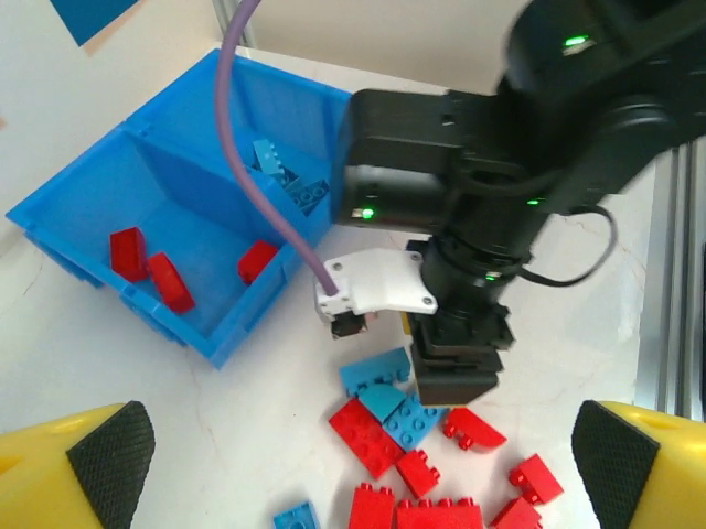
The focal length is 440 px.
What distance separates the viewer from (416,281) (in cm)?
29.1

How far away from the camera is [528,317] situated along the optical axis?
438 mm

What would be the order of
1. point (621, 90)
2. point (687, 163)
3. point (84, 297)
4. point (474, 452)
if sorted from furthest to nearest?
point (687, 163), point (84, 297), point (474, 452), point (621, 90)

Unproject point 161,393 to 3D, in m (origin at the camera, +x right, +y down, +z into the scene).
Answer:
(-0.187, 0.127, 0.420)

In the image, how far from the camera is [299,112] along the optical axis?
1.721ft

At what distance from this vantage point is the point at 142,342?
45.1 cm

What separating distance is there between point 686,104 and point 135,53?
2.189ft

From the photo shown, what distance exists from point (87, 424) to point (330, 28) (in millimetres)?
746

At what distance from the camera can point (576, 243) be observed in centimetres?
48.3

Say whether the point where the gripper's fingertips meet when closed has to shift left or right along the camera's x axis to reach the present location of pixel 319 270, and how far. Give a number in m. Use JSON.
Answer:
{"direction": "left", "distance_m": 0.022}

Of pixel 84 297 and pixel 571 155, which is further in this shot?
pixel 84 297

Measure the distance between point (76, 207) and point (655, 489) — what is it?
52.5 cm

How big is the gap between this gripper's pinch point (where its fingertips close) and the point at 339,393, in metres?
0.328

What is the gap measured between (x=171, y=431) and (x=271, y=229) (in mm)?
215

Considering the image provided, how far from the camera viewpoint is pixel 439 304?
28.4 centimetres

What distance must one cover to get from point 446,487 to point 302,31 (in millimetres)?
706

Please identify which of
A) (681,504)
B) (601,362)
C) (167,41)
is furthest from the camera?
(167,41)

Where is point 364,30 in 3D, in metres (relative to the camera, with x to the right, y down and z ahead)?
(0.017, -0.369, 0.680)

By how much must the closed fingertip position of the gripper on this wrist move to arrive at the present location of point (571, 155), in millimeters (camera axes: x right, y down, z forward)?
(85, -78, 78)

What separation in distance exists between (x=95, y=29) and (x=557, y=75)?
0.599m

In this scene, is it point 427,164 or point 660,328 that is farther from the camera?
point 660,328

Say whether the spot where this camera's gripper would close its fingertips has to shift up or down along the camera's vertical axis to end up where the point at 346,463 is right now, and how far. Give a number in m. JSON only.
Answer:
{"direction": "down", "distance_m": 0.139}

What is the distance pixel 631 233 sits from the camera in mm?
486

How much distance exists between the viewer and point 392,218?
219mm

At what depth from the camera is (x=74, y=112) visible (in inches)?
21.72

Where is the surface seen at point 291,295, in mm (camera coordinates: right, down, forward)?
(-67, 35, 469)

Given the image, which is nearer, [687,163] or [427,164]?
[427,164]
